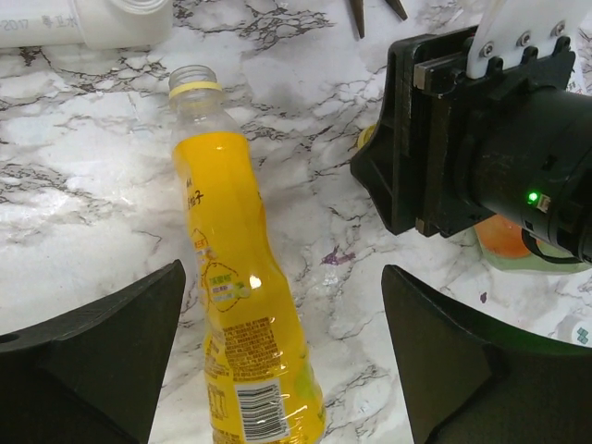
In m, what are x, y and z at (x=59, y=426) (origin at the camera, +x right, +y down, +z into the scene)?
(-0.049, 0.041, 0.073)

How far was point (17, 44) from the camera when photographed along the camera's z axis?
0.625 ft

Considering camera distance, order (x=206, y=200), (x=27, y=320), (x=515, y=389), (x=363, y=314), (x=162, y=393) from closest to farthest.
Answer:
(x=515, y=389) → (x=206, y=200) → (x=27, y=320) → (x=162, y=393) → (x=363, y=314)

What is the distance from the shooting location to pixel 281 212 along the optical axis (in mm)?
255

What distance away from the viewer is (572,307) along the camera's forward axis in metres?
0.355

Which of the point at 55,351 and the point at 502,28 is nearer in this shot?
the point at 55,351

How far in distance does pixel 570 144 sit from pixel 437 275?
19.0cm

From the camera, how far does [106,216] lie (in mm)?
220

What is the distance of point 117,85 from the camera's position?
0.717 ft

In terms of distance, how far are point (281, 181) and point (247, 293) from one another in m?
0.100

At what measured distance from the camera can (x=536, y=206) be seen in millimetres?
134

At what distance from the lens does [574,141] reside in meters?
0.124

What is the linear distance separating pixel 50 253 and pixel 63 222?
2.0 centimetres

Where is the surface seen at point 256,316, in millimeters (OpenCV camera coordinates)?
(-21, 45, 179)

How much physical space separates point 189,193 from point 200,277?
0.147 ft

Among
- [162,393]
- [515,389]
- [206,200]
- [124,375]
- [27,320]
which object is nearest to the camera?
[515,389]

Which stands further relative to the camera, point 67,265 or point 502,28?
point 67,265

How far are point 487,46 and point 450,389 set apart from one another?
0.126 meters

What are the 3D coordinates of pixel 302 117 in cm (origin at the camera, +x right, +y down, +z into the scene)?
(0.2, -7.8, 25.7)

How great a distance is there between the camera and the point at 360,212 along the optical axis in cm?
27.5

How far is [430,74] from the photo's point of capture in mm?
139

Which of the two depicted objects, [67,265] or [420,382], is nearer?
[420,382]

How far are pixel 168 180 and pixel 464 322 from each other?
19.6cm
